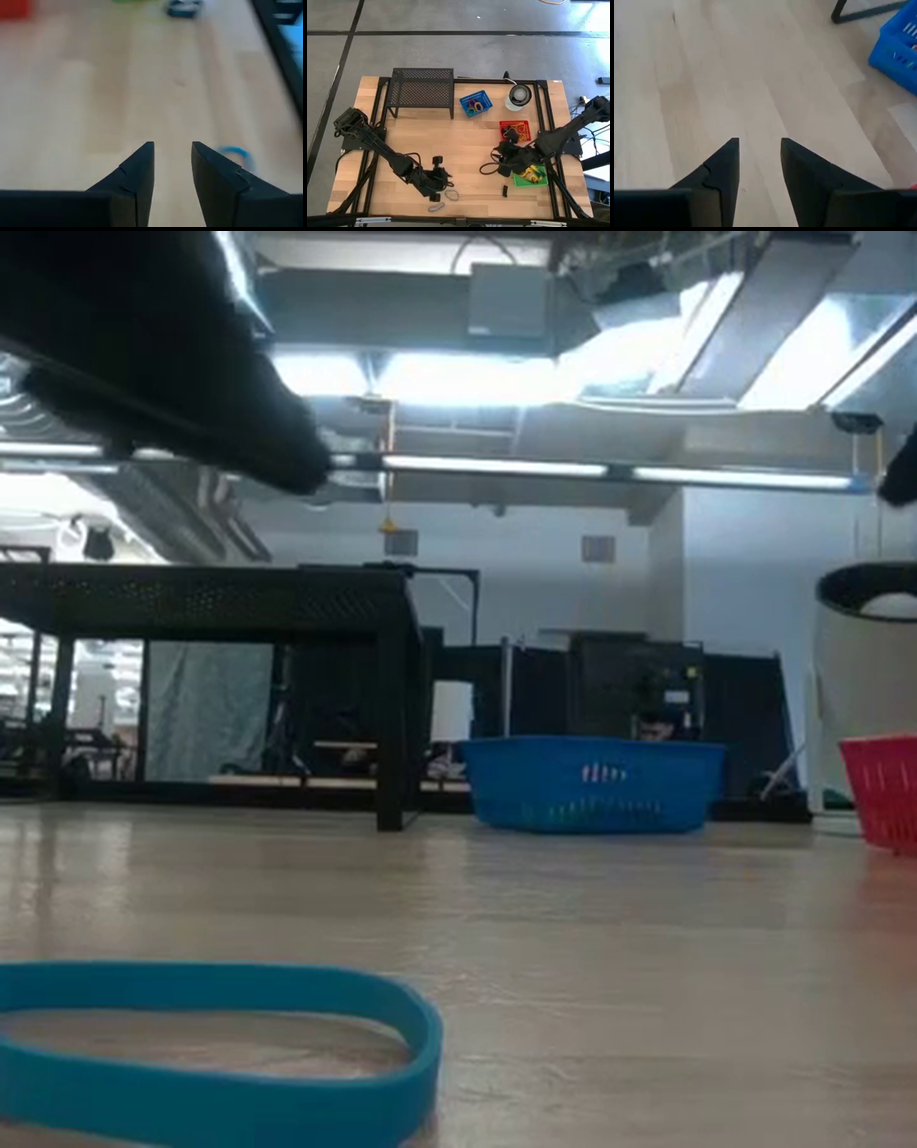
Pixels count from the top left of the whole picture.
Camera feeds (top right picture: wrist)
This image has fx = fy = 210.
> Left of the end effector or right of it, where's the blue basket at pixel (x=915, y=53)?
Right
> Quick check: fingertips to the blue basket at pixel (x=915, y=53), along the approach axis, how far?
0.151 meters
